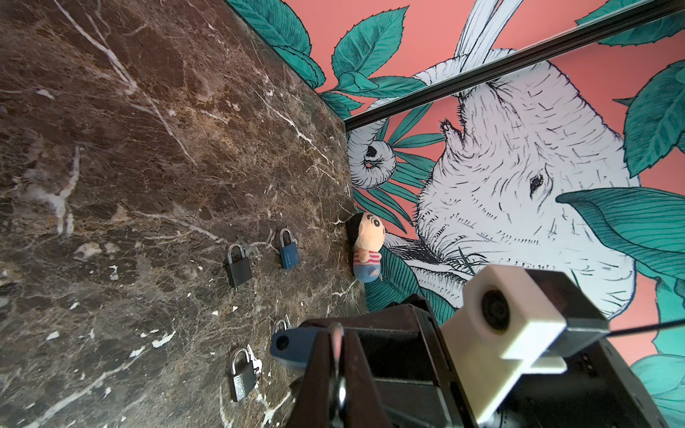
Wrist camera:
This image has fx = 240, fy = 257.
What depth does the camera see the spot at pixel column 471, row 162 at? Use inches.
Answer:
27.0
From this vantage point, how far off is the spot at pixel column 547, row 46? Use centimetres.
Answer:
61.9
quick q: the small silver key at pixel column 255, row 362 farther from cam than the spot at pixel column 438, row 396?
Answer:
Yes
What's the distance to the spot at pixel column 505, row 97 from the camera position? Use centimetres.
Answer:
66.6
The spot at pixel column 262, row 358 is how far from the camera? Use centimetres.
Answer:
34.0
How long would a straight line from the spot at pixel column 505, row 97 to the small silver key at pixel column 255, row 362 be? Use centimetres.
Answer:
82.5
